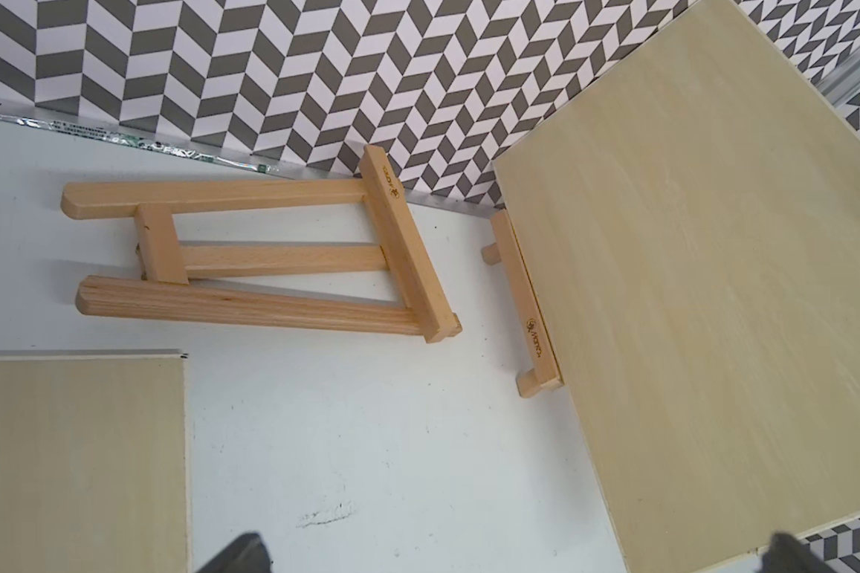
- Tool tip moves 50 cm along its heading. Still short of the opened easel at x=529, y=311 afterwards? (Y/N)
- N
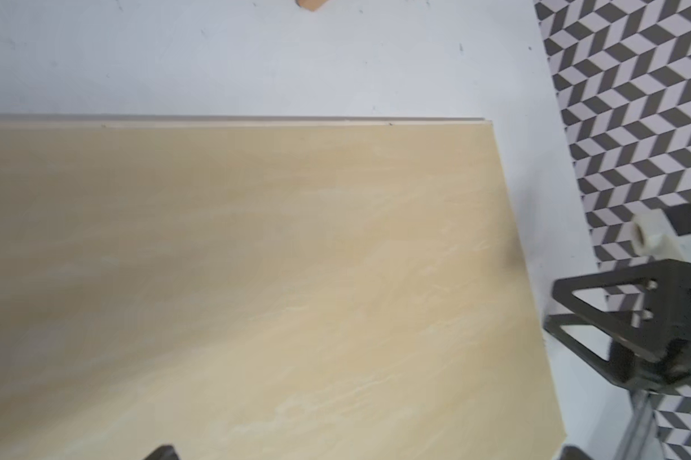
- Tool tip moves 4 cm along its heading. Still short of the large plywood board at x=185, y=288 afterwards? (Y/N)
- Y
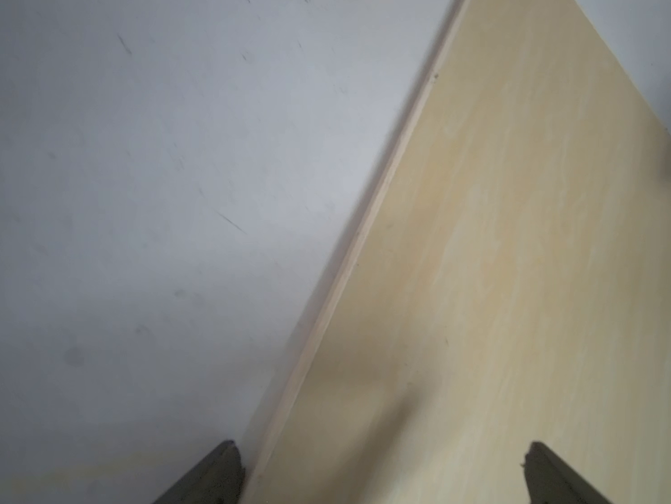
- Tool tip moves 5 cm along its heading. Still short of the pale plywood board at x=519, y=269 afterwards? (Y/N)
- Y
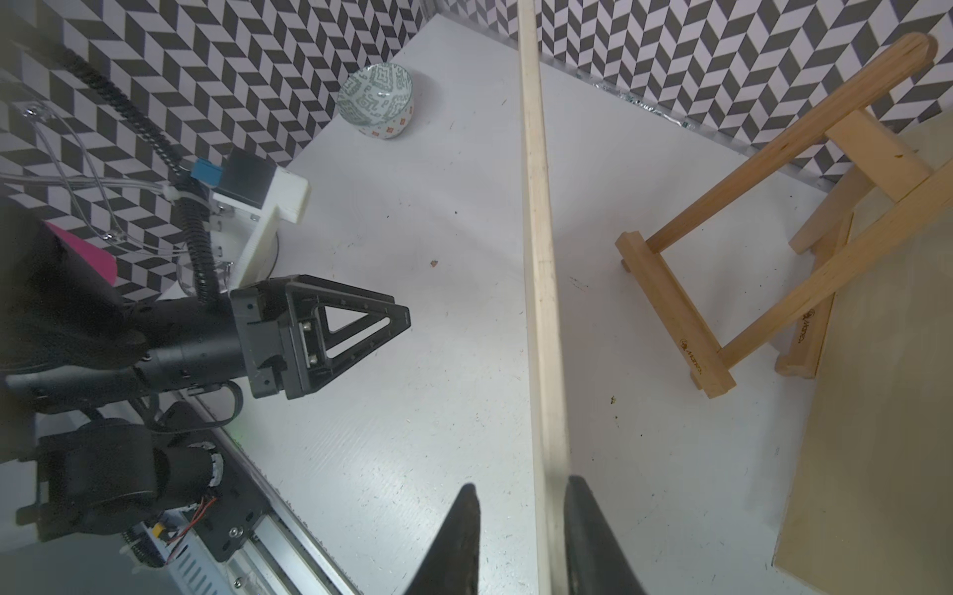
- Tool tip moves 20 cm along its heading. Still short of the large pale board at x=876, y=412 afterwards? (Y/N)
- N
